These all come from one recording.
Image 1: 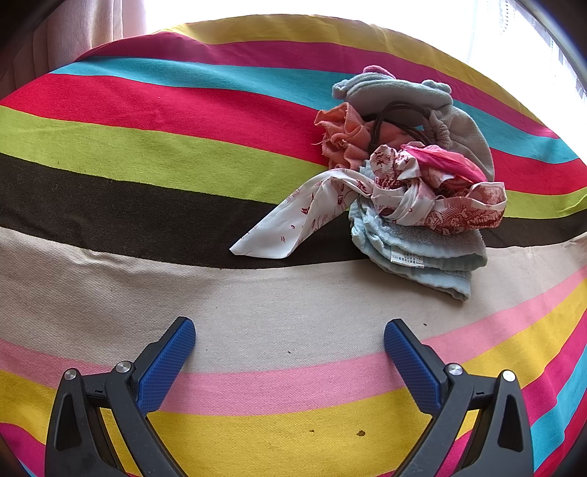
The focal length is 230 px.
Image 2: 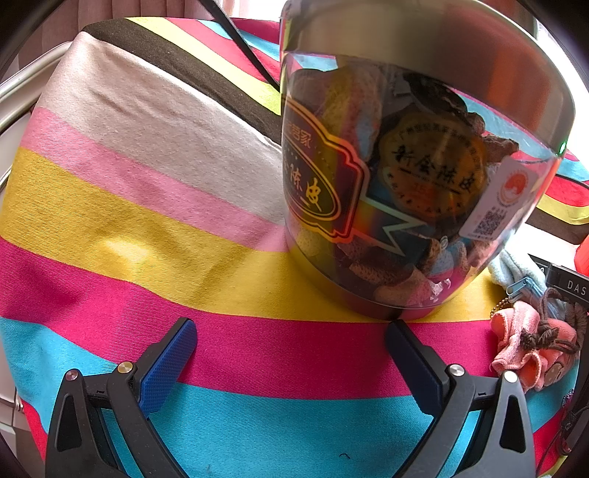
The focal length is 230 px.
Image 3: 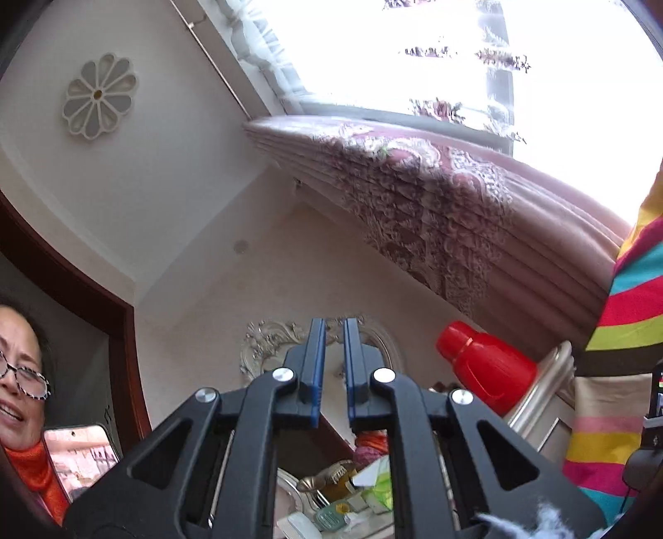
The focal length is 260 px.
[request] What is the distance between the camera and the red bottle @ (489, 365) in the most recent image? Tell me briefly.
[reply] Roughly 35.8 cm from the viewpoint.
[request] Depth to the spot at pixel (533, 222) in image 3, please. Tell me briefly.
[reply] Around 33.4 cm.
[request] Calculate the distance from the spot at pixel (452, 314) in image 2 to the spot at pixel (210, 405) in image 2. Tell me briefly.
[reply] Close to 14.4 cm.
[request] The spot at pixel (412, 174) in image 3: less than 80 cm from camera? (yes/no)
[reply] yes
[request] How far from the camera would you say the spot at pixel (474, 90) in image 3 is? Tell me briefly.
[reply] Somewhere near 42.8 cm.
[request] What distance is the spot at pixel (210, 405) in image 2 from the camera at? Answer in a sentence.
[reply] I'd estimate 8.0 cm.
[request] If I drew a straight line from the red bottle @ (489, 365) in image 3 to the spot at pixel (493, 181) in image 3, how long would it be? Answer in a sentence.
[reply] The distance is about 33.3 cm.
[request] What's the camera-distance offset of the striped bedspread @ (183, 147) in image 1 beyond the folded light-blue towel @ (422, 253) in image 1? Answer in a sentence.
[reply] The striped bedspread @ (183, 147) in image 1 sits 2.1 cm further back.
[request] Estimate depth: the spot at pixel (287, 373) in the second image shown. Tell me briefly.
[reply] Looks like 9.5 cm.
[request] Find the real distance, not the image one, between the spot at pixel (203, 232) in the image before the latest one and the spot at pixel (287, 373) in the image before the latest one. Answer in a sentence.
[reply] It comes to 8.9 cm.
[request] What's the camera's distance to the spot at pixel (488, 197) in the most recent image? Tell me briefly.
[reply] 38.9 cm, roughly.
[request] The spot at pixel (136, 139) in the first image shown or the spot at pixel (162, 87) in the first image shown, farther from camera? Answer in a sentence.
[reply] The spot at pixel (162, 87) in the first image shown is the more distant one.
